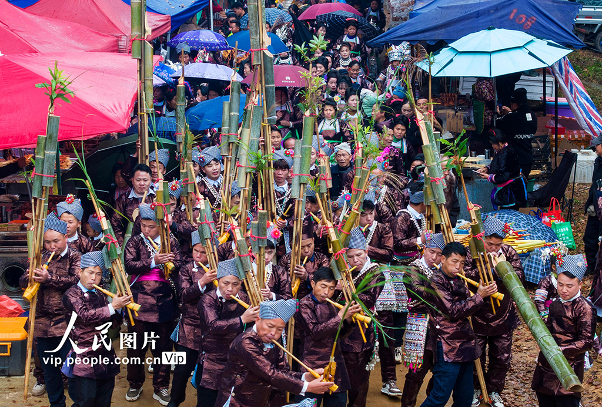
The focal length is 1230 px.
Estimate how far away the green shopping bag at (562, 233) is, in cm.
1437.5
